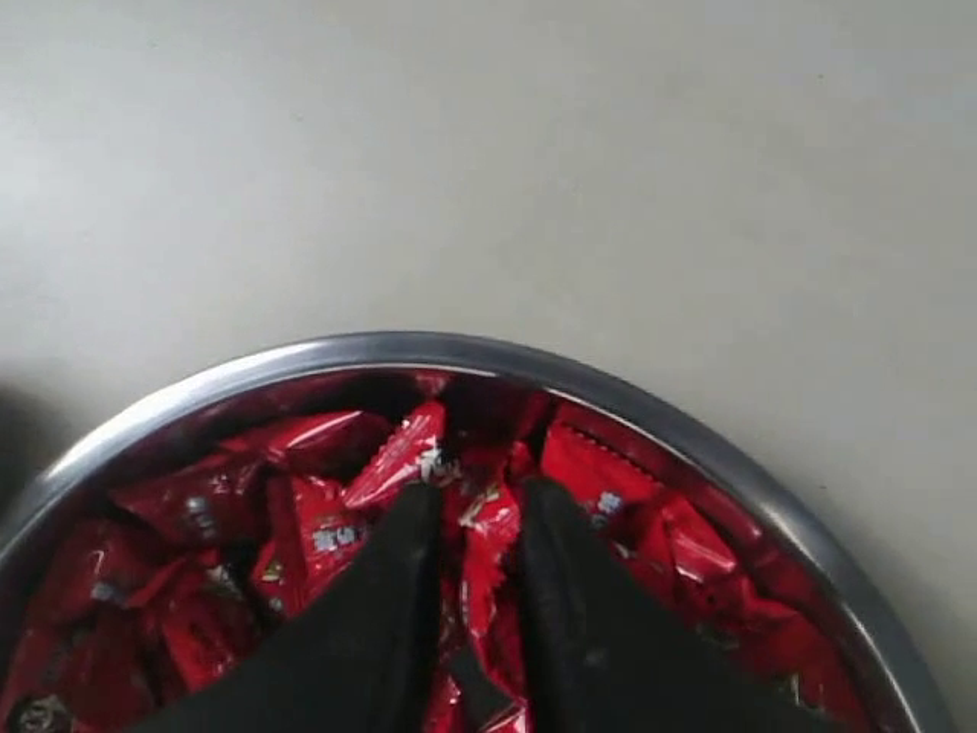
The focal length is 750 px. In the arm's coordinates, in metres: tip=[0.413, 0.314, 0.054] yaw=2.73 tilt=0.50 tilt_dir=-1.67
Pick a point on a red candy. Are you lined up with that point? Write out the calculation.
Red candy: at (208, 504)
Where the gripper would land: (505, 511)
Error right in the image ≈ -0.071 m
Error up in the image ≈ -0.003 m
Image right, in the arm's axes = (cos(yaw), sin(yaw)) = (cos(2.73), sin(2.73)) = (-0.916, 0.400)
Image up, in the arm's axes = (-sin(yaw), cos(yaw)) = (-0.400, -0.916)
Move = error right × image right + error up × image up = -0.071 × (-0.916, 0.400) + (-0.003) × (-0.400, -0.916) = (0.066, -0.026) m
Goal = tip + move = (0.413, 0.314) + (0.066, -0.026) = (0.479, 0.288) m
Distance to move = √(0.066² + (-0.026)²) = 0.071 m
Lined up (within 0.02 m)? 0.071 ≥ 0.02, so no
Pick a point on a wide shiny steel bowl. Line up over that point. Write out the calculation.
Wide shiny steel bowl: at (164, 428)
Where the gripper would land: (505, 511)
Error right in the image ≈ -0.078 m
Error up in the image ≈ 0.015 m
Image right, in the arm's axes = (cos(yaw), sin(yaw)) = (cos(2.73), sin(2.73)) = (-0.916, 0.400)
Image up, in the arm's axes = (-sin(yaw), cos(yaw)) = (-0.400, -0.916)
Move = error right × image right + error up × image up = -0.078 × (-0.916, 0.400) + 0.015 × (-0.400, -0.916) = (0.065, -0.045) m
Goal = tip + move = (0.413, 0.314) + (0.065, -0.045) = (0.478, 0.269) m
Distance to move = √(0.065² + (-0.045)²) = 0.079 m
Lined up already (within 0.02 m)? 0.079 ≥ 0.02, so no
